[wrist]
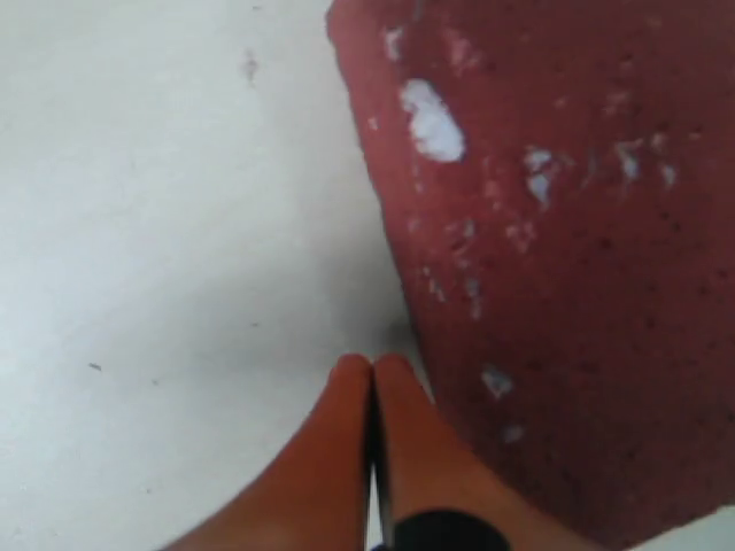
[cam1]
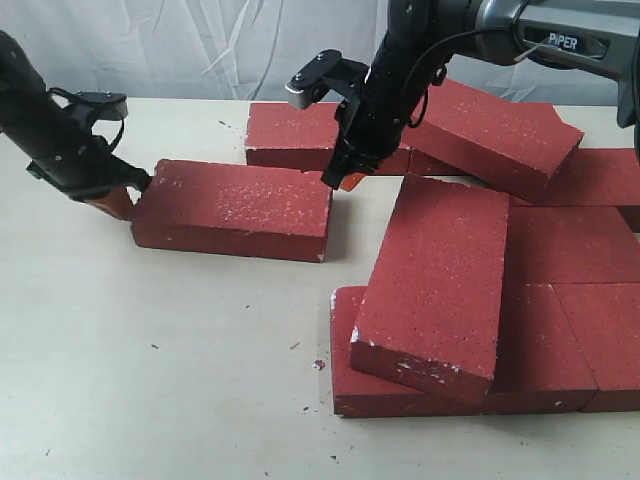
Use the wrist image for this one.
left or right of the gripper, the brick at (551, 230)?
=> right
